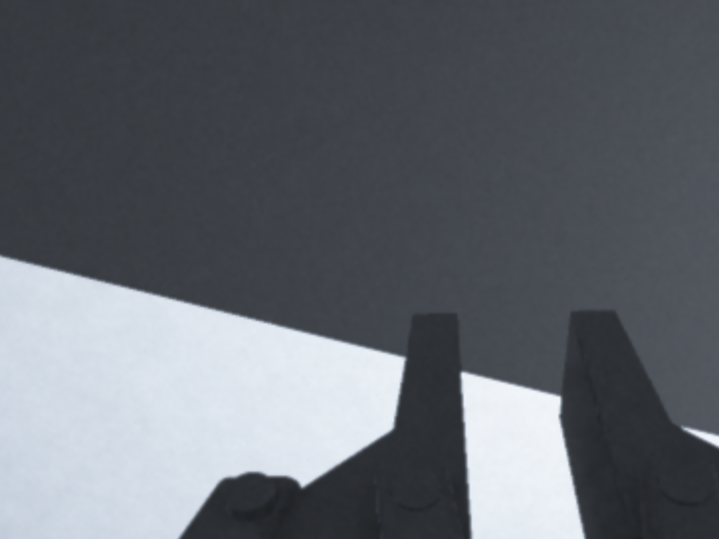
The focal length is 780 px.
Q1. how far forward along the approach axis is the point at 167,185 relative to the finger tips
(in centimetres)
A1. 27.3cm

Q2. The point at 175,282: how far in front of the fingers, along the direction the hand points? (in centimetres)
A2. 27.4cm

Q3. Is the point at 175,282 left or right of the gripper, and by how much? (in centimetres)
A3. left 14.5cm

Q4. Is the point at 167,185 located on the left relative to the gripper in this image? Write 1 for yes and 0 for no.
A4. 1

